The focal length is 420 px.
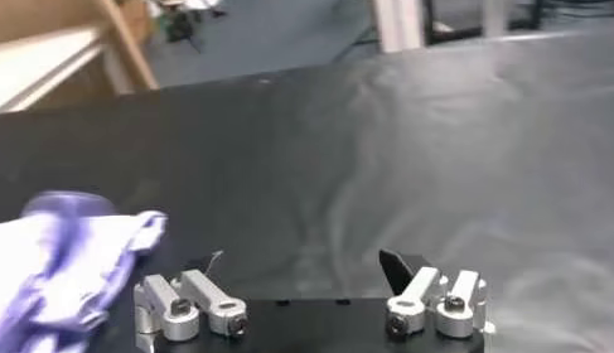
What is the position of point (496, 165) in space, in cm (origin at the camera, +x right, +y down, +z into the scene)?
(15.0, -0.9, 33.9)

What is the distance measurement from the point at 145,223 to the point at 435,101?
0.31m

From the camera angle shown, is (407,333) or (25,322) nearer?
(407,333)

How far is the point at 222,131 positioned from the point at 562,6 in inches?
101.58

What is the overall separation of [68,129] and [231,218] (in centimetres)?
38.7

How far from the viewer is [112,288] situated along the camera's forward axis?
1.040 feet

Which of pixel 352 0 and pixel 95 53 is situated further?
pixel 352 0

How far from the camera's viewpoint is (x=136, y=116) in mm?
575

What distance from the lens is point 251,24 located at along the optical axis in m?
3.54

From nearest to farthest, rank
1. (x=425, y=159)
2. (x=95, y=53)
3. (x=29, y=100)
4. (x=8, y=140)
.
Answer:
1. (x=425, y=159)
2. (x=8, y=140)
3. (x=29, y=100)
4. (x=95, y=53)

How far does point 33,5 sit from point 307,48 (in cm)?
171.1

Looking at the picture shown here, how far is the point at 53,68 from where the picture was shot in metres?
1.00

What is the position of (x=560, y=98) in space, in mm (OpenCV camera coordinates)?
(230, -71, 386)

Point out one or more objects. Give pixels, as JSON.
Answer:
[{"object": "shirt", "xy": [18, 290]}]

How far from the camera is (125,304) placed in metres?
0.31

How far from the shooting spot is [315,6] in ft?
11.45

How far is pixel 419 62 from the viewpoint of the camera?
1.646 ft

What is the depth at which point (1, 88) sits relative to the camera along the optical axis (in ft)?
2.95
